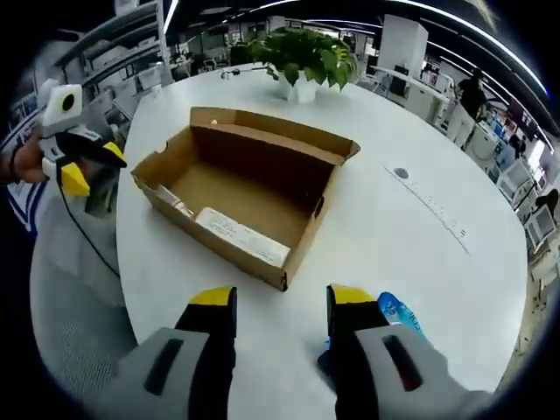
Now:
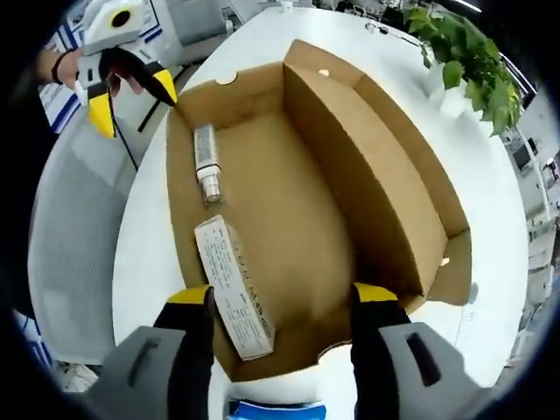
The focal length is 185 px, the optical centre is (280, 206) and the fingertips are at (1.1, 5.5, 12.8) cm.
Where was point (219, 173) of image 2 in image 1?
[187, 205]
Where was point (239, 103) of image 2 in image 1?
[175, 163]
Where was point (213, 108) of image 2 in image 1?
[160, 171]
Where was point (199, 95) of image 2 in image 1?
[147, 165]
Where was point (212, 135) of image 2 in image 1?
[167, 190]
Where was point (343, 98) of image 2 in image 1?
[233, 128]
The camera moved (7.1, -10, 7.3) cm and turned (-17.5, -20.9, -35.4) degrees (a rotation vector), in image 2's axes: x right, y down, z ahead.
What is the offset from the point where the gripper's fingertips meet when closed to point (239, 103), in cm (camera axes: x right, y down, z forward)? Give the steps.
Match in image 1: (175, 163)
Lens distortion: too large to triangulate
Estimated depth ≈ 21.6 cm
Right of the camera ≈ -5.6 cm
Down from the camera ≈ -13.9 cm
Offset = (right, down, depth) - fingertips = (-5.6, -13.9, 21.6) - (1.1, 5.5, 12.8) = (-6.7, -19.4, 8.8) cm
Is that point where the fingertips would close? no
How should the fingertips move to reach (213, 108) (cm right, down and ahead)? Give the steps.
Match in image 1: (160, 171)
Lens distortion: too large to triangulate
Estimated depth ≈ 20.5 cm
Right of the camera ≈ -8.8 cm
Down from the camera ≈ -13.0 cm
Offset = (right, down, depth) - fingertips = (-8.8, -13.0, 20.5) - (1.1, 5.5, 12.8) = (-9.9, -18.5, 7.7) cm
Is that point where the fingertips would close? no
